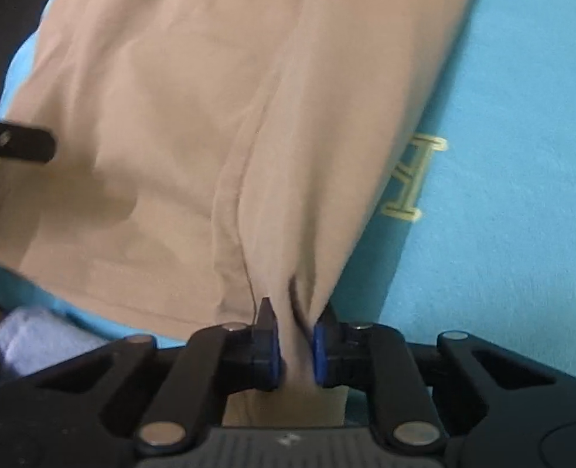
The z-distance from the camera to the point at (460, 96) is 20.7 cm.
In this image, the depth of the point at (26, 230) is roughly 22.4 cm.
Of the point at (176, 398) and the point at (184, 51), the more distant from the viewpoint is the point at (184, 51).
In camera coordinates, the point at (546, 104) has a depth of 19.5 cm.
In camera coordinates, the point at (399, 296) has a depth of 19.3 cm.
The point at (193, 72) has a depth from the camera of 21.8 cm.
